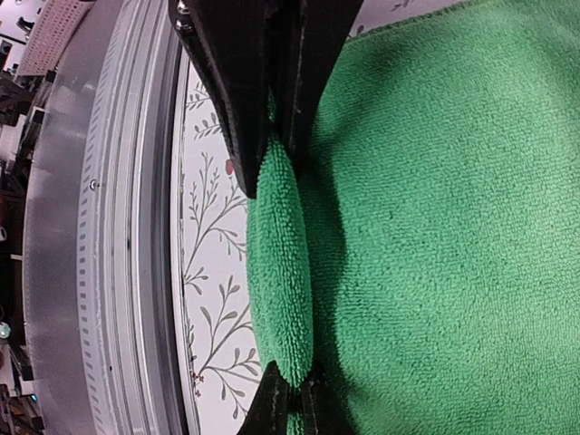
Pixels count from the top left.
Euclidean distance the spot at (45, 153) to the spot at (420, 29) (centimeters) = 58.3
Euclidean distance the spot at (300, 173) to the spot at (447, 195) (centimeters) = 4.6
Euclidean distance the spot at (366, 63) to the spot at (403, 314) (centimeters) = 8.3
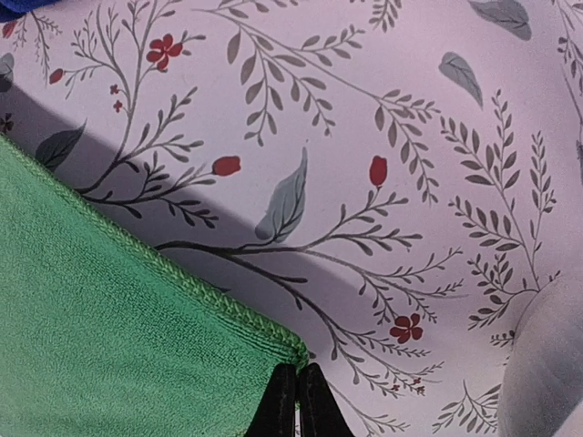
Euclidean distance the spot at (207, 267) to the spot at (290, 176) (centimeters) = 4.4
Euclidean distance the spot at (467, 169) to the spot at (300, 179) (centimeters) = 6.1
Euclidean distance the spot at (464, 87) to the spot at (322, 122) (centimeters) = 5.4
